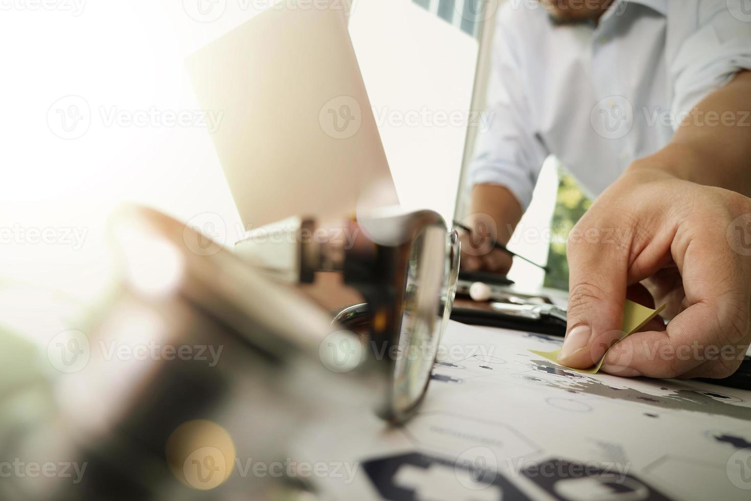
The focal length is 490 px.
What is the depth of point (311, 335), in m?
0.14
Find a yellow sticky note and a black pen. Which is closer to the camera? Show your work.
Yellow sticky note: pixel (629, 328), depth ≈ 24.8 cm
Black pen: pixel (502, 247), depth ≈ 57.2 cm
Compare the depths: 24.8 < 57.2
Answer: yellow sticky note
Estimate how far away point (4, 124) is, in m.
0.29
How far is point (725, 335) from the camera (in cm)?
22.6
